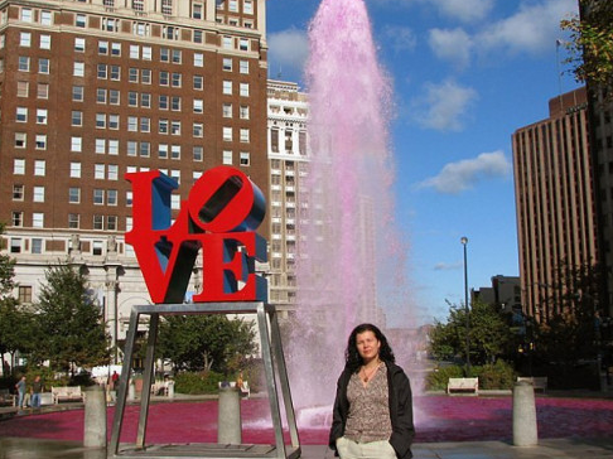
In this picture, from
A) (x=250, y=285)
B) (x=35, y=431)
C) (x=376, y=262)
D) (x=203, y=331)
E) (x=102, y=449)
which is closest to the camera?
(x=250, y=285)

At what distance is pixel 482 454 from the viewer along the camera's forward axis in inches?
599

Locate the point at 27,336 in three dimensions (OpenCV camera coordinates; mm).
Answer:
(-18603, 7093, 49582)

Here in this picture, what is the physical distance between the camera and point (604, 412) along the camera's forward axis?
86.6ft

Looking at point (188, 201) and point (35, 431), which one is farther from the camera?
point (35, 431)

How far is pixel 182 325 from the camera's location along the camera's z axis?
55759mm

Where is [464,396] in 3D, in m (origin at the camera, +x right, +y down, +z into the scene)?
(7.58, 8.00, 36.11)

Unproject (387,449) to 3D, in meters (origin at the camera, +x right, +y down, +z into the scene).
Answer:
(0.75, 2.02, 6.93)

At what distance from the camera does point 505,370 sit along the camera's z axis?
40223 mm

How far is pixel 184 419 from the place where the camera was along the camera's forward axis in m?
26.9

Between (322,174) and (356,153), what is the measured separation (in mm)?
1457

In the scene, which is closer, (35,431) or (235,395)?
(235,395)

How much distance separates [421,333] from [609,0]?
1825cm

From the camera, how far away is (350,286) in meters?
25.9

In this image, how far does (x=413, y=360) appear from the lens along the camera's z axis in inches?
1181

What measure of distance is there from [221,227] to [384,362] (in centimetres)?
775

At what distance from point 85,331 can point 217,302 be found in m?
38.6

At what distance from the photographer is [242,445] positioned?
15.3m

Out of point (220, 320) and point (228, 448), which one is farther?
point (220, 320)

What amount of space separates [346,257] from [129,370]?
487 inches

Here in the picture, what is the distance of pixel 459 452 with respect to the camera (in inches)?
620

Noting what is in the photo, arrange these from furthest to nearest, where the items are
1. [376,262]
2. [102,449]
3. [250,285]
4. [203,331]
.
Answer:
1. [203,331]
2. [376,262]
3. [102,449]
4. [250,285]

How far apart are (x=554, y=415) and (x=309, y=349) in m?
8.60
